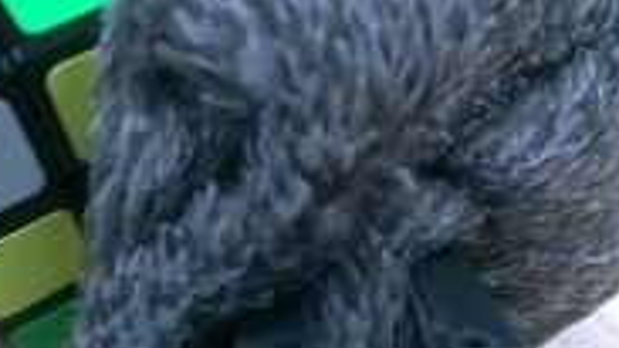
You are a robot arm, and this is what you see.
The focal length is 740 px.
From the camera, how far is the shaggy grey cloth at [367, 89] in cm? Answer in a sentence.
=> The camera is 7.5 cm from the shaggy grey cloth at [367, 89].
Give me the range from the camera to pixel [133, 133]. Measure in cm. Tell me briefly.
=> About 7.4 cm.
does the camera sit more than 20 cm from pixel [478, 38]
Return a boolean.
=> false
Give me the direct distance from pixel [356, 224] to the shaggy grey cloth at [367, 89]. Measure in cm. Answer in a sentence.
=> I'd say 1.7 cm.
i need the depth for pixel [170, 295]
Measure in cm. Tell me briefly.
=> 7.7 cm from the camera.
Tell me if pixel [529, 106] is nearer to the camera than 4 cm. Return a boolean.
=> false
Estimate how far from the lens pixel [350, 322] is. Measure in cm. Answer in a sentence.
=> The depth is 8.2 cm.
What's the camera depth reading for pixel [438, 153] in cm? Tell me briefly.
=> 8.8 cm from the camera.
